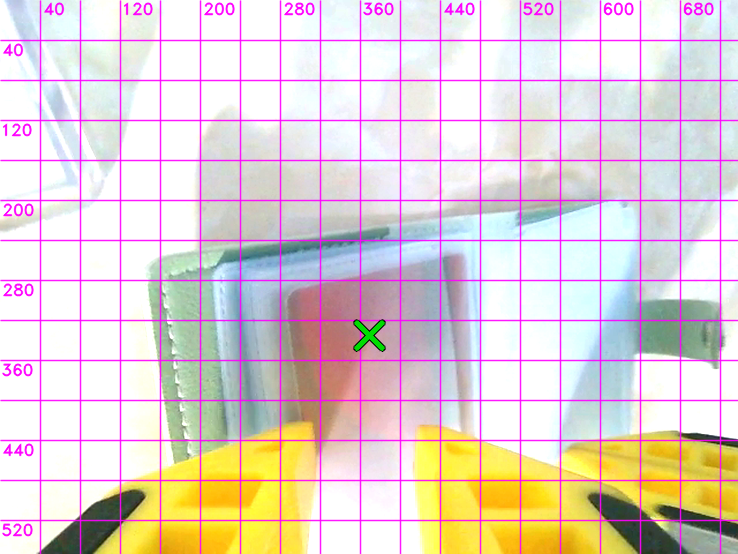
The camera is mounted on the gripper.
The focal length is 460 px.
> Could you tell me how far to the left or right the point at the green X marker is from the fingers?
Right 0.1 centimeters
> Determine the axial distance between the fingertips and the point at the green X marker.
2.0 centimeters
